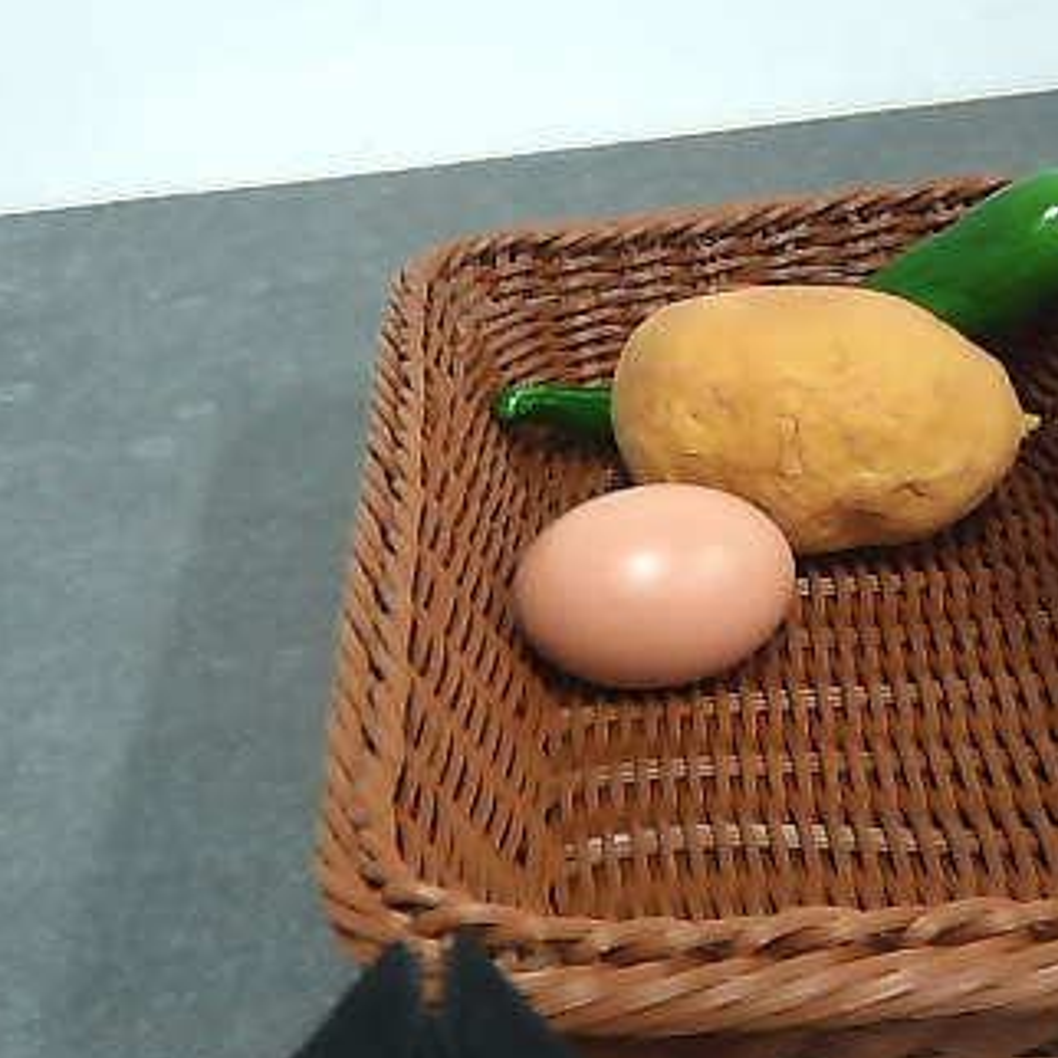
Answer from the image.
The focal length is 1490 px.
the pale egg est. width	4.3 cm.
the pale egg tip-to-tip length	6.0 cm.
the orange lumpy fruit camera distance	32.6 cm.
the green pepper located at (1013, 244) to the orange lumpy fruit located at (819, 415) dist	8.5 cm.
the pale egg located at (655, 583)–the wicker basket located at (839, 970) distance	12.6 cm.
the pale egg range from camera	30.6 cm.
